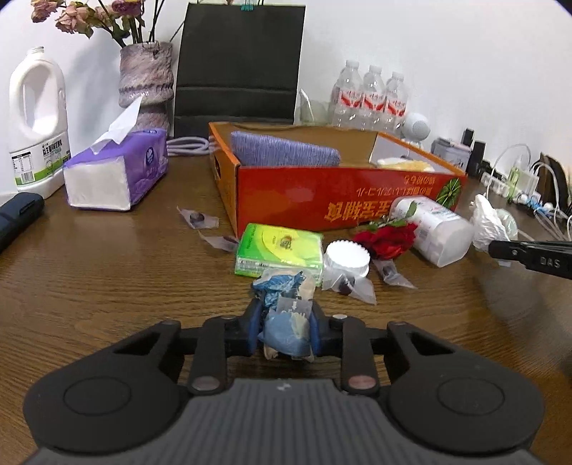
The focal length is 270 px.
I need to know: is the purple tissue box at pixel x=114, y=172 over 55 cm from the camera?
No

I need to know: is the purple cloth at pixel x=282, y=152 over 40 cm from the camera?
No

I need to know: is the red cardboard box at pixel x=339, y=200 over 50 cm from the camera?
No

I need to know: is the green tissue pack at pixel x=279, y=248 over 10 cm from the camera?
Yes

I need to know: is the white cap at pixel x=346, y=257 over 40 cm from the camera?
No

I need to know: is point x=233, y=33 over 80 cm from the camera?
No

